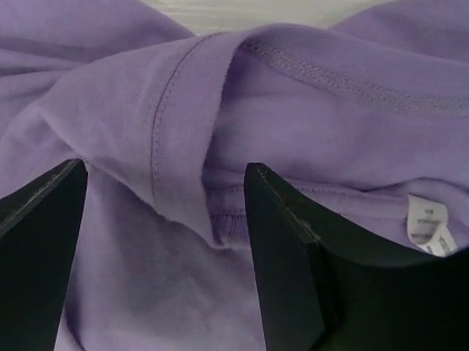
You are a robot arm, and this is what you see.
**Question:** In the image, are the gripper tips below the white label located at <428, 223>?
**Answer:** no

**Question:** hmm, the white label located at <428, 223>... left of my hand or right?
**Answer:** right

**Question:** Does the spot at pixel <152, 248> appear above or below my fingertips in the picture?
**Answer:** below

